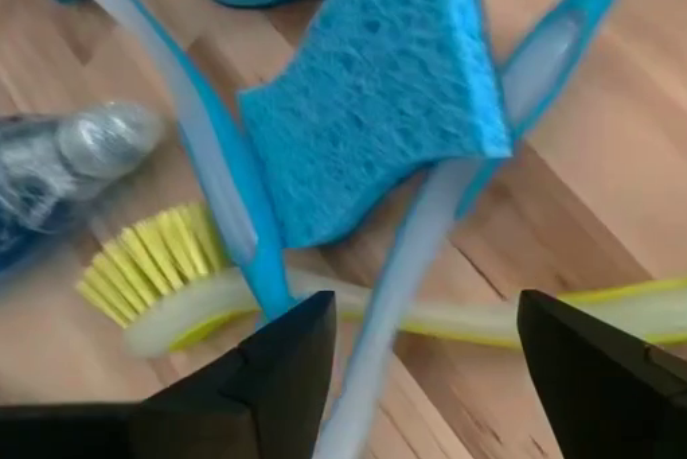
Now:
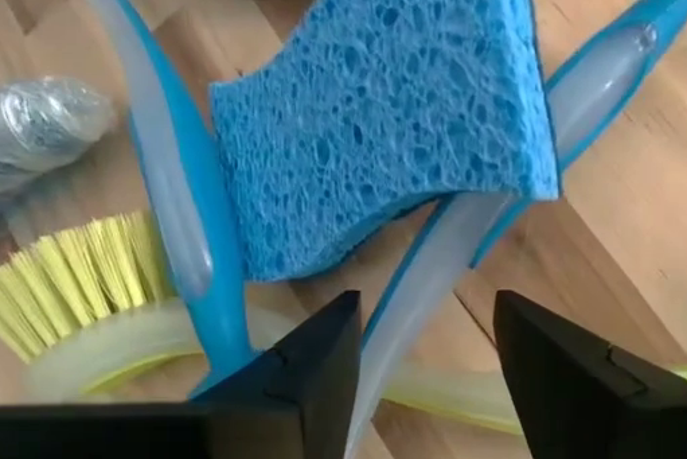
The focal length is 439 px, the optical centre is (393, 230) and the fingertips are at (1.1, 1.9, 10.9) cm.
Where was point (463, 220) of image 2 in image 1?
[448, 180]
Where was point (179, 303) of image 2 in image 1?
[235, 271]
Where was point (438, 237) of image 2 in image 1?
[430, 197]
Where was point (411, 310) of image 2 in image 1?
[414, 259]
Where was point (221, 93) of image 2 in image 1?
[247, 99]
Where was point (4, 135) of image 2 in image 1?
[85, 152]
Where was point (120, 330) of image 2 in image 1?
[190, 296]
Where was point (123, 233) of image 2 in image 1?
[185, 220]
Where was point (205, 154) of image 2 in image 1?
[242, 151]
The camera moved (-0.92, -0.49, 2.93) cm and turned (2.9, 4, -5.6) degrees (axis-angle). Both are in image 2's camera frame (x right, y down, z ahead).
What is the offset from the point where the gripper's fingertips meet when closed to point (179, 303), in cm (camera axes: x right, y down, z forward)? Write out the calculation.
In image 1: (235, 271)
Lens distortion: small
Corrected for the turn = (235, 271) rotated by (-2.9, -4, 5.6) degrees = (194, 277)
Disparity in y = 277 - 303 = -26 px
Pixels from centre = 277 - 230 = 47 px
Depth = (focal length × move down - pixels from centre × move ahead) / disparity = (439 × (-0.49) - 47 × 2.93) / (-26) = (-215.11 - 137.71) / (-26) = -352.82 / (-26) = 13.6 cm
Right of the camera = (x - centre x) × depth / focal length = (179 - 393) × 13.6 / 439 = -6.6 cm
Down from the camera = (y - centre y) × depth / focal length = (303 - 230) × 13.6 / 439 = 2.3 cm
Offset = (right, down, depth) - fingertips = (-6.6, 2.3, 13.6) - (1.1, 1.9, 10.9) = (-7.7, 0.4, 2.7) cm
Would the fingertips close on that exact spot? no
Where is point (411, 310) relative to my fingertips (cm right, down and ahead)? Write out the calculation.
In image 1: (414, 259)
Lens distortion: small
Corrected for the turn = (414, 259) rotated by (-2.9, -4, 5.6) degrees = (379, 282)
Disparity in x = 379 - 411 = -32 px
Pixels from centre = 379 - 393 = -14 px
Depth = (focal length × move right - pixels from centre × move ahead) / disparity = (439 × (-0.92) - (-14) × 2.93) / (-32) = (-403.88 - (-41.02)) / (-32) = -362.86 / (-32) = 11.3 cm
Right of the camera = (x - centre x) × depth / focal length = (411 - 393) × 11.3 / 439 = 0.5 cm
Down from the camera = (y - centre y) × depth / focal length = (310 - 230) × 11.3 / 439 = 2.1 cm
Offset = (right, down, depth) - fingertips = (0.5, 2.1, 11.3) - (1.1, 1.9, 10.9) = (-0.6, 0.2, 0.4) cm
Would the fingertips close on that exact spot? yes
